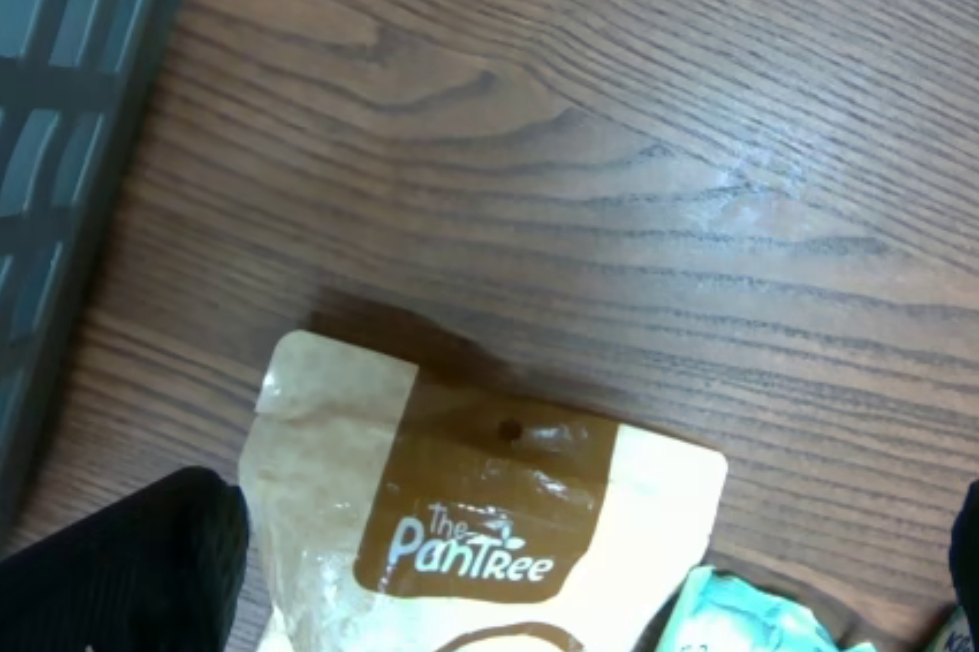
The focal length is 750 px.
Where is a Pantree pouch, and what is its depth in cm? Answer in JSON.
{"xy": [482, 521], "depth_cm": 22.8}
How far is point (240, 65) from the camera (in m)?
0.241
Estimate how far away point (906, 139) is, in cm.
25.7
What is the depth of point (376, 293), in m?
0.251
